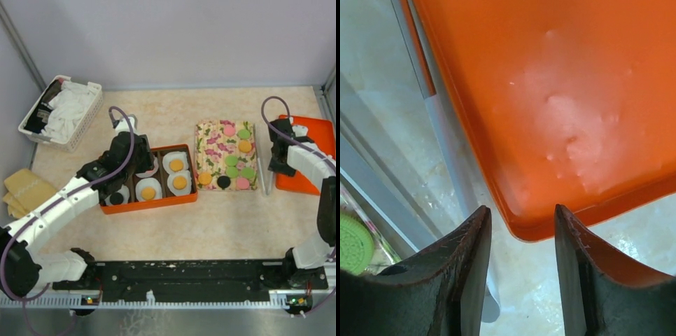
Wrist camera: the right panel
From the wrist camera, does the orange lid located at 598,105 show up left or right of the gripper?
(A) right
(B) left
(A) right
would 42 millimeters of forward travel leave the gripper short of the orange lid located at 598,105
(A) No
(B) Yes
(B) Yes
